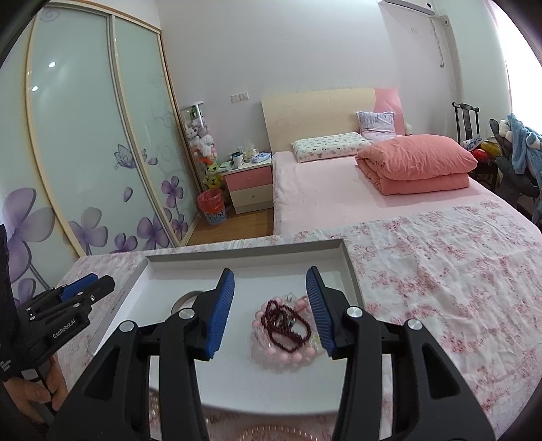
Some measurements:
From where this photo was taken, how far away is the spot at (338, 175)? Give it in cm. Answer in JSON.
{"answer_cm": 129.9}
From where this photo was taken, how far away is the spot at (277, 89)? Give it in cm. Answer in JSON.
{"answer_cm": 177.8}
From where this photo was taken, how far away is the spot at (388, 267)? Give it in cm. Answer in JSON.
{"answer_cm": 24.2}
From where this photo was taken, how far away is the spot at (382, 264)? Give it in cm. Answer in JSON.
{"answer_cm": 25.1}
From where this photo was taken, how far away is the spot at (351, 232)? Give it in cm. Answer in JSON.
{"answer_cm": 32.5}
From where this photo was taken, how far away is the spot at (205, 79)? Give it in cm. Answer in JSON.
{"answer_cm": 171.8}
